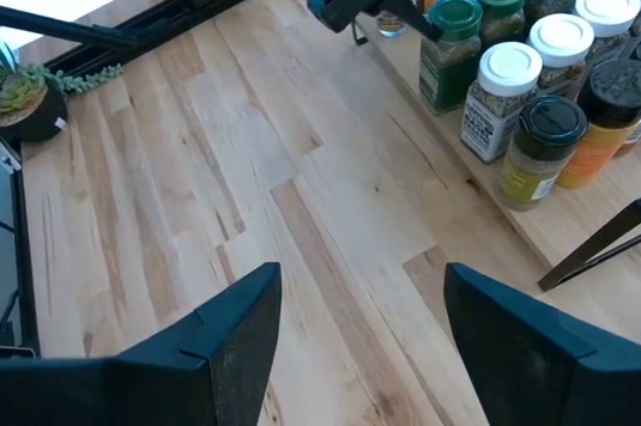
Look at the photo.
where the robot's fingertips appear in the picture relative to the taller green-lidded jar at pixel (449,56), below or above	below
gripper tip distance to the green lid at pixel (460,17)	0.307 meters
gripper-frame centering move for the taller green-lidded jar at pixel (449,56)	right: 0.098 meters, up: 0.064 meters
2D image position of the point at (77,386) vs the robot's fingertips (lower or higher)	lower
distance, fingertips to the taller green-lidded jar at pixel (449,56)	0.301 meters
